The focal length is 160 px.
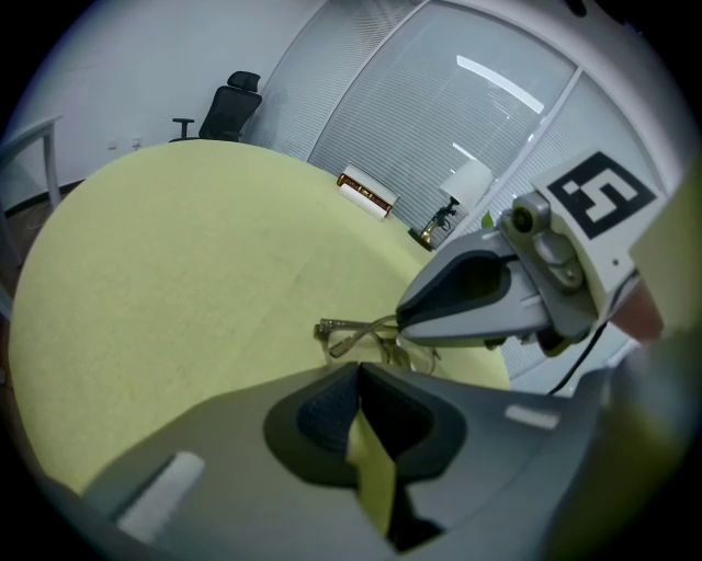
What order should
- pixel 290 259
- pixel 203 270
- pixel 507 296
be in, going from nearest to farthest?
1. pixel 507 296
2. pixel 203 270
3. pixel 290 259

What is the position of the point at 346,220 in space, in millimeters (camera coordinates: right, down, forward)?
(-18, -123, 333)

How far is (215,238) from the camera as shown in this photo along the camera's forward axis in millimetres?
129

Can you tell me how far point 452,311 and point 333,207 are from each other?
1.091 feet

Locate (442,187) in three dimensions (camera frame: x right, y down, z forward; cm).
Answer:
(32.1, -33.6, 51.8)

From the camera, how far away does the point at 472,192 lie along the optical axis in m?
0.467

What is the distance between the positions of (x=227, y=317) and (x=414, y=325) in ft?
0.439

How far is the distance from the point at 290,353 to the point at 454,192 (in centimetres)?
65.0

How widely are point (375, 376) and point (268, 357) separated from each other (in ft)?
0.225

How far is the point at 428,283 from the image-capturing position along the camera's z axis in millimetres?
130

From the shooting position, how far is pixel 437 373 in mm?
167

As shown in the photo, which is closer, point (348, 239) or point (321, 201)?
point (348, 239)

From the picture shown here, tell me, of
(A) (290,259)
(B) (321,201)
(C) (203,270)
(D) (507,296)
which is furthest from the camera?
(B) (321,201)

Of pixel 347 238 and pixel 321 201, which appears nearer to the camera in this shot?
pixel 347 238

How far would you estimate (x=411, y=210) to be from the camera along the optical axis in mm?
852

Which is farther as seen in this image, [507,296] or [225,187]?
[225,187]

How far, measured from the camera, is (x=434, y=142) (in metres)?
0.668

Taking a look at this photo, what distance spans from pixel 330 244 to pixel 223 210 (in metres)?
0.146

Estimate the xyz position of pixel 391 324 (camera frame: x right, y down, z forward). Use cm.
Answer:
(3.9, 4.9, 17.1)

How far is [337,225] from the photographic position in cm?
29.1

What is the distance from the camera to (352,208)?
42.8 cm

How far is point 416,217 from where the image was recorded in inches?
33.61

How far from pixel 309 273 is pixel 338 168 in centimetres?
107.3
